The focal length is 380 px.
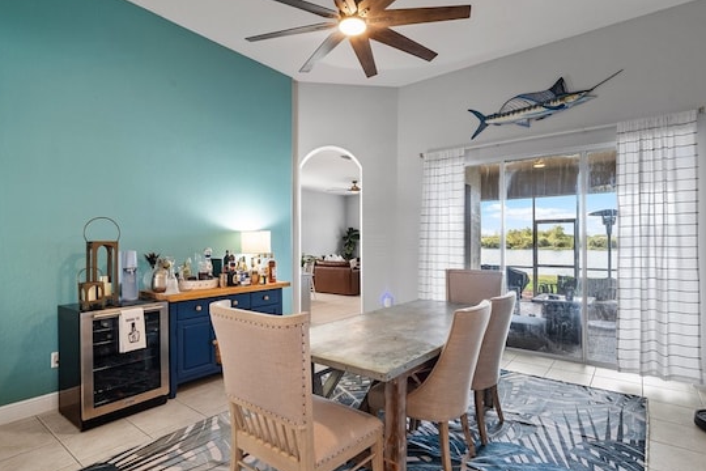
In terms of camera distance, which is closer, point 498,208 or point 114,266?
point 114,266

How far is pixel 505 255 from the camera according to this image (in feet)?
14.2

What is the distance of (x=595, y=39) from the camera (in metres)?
3.73

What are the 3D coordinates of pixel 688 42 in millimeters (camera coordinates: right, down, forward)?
(2932, -1683, 3284)

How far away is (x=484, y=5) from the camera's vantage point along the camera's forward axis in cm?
333

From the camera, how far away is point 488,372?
7.49 feet

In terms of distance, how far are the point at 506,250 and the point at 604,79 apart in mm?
1936

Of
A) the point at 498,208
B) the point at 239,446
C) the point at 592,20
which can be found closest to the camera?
the point at 239,446

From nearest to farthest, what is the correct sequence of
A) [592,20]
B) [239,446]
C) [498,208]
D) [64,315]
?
[239,446] → [64,315] → [592,20] → [498,208]

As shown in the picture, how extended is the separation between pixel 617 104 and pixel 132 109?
443 cm

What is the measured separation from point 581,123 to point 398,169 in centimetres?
218

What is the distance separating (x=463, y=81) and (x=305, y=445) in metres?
4.41

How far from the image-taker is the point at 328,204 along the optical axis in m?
12.2

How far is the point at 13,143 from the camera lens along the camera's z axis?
275 cm

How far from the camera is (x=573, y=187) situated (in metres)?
3.89

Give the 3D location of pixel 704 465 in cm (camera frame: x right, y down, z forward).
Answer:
(199, 130, 207)

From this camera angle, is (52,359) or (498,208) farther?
(498,208)

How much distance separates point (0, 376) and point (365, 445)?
2.67 m

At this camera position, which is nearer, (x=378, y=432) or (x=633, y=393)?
(x=378, y=432)

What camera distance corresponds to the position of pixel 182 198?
371 centimetres

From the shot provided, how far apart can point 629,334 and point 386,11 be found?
3.41 m

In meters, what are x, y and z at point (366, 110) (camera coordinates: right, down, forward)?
(0.19, -1.66, 5.13)

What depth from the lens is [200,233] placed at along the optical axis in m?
3.86
